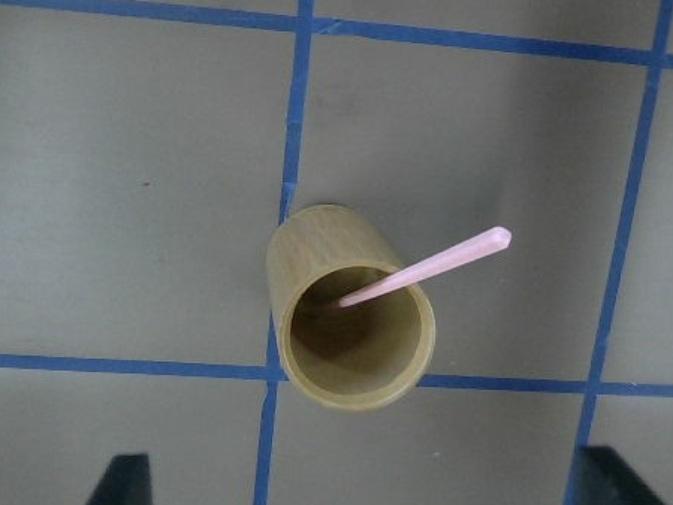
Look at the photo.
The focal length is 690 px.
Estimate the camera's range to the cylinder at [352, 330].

approximately 440 millimetres

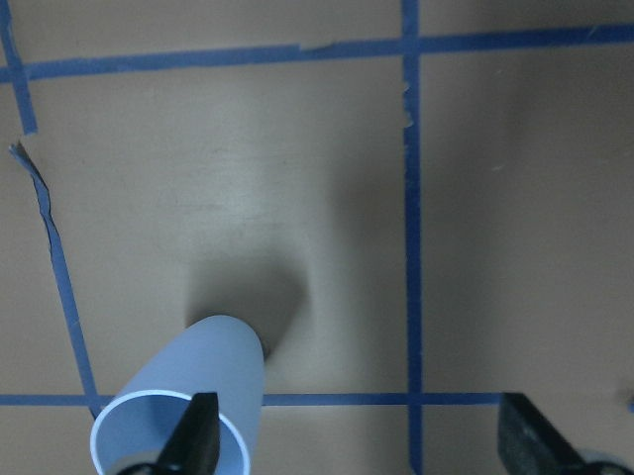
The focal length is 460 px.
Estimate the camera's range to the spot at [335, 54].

approximately 241 millimetres

